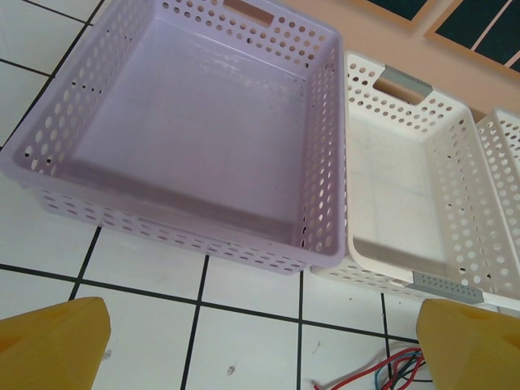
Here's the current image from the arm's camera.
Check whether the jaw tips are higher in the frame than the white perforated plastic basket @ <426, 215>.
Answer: No.
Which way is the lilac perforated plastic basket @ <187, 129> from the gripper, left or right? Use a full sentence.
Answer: To line up with the lilac perforated plastic basket @ <187, 129>, the gripper must shift left.
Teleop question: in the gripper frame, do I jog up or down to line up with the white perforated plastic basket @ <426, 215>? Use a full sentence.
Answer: In the end effector's frame, the vertical direction toward the white perforated plastic basket @ <426, 215> is down.
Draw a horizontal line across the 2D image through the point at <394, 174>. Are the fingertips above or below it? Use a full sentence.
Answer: The fingertips appear below the point at <394, 174> in the 2D image.
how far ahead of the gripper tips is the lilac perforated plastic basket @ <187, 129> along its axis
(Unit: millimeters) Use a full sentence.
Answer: In the gripper's forward direction, the gap from the tips to the lilac perforated plastic basket @ <187, 129> measures 291 millimeters.
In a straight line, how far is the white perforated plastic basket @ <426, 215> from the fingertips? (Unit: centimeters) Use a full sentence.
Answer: The gap between the jaw tips and the white perforated plastic basket @ <426, 215> is about 41.1 centimeters.
